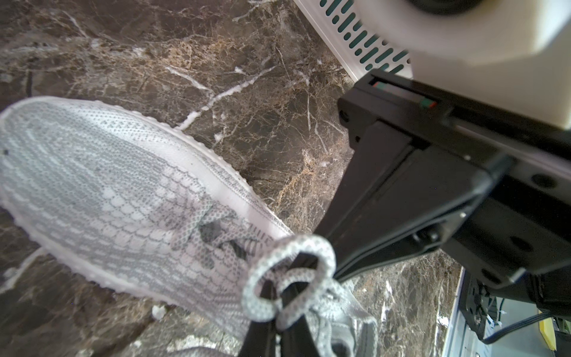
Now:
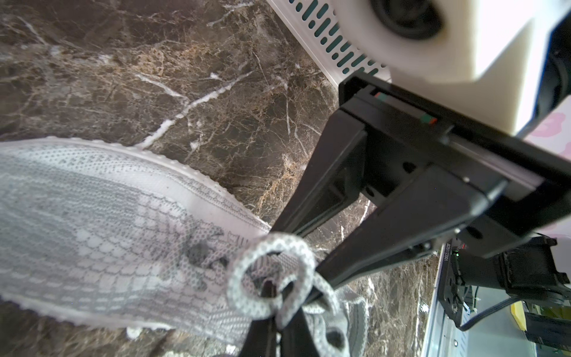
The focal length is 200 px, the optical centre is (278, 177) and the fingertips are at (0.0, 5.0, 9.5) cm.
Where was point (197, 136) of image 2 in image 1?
[221, 128]
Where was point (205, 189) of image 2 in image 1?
[226, 174]
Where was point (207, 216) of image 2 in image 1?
[224, 199]
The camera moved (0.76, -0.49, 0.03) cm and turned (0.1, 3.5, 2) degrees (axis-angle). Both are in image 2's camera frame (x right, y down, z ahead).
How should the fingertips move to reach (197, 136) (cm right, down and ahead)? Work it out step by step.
Match in image 1: (221, 128)
Lens distortion: small
With the camera's turn undone = (221, 128) rotated by (-0.1, -3.5, -2) degrees = (206, 130)
Shift in x = 206 - 197 = 9 px, too small to triangulate
Depth ≈ 17.3 cm
Right of the camera ≈ -7.0 cm
Down from the camera ≈ -3.3 cm
Offset = (right, down, depth) - fingertips = (-7.0, -3.3, 17.3) - (0.0, 5.0, 9.5) = (-7.0, -8.3, 7.8) cm
Between the fingers? no
